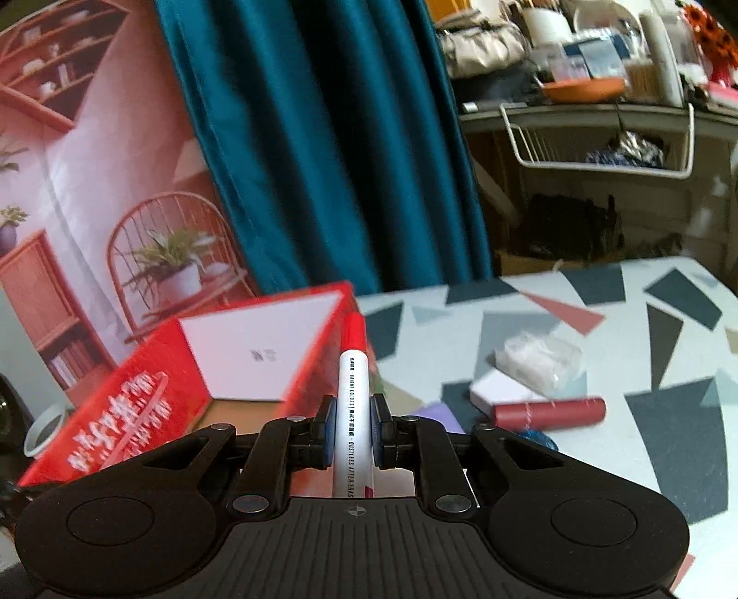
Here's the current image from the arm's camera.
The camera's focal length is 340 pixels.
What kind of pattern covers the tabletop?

Scattered angular geometric patches

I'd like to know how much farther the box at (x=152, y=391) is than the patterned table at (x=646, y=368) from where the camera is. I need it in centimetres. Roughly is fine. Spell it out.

Eight centimetres.

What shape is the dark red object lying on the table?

It is a long, narrow cylinder.

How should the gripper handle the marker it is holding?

Keep a steady, gentle grip on its barrel so it doesn't slip or get crushed.

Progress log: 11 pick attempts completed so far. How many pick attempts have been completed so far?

11 pick attempts

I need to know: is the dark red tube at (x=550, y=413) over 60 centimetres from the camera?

No.

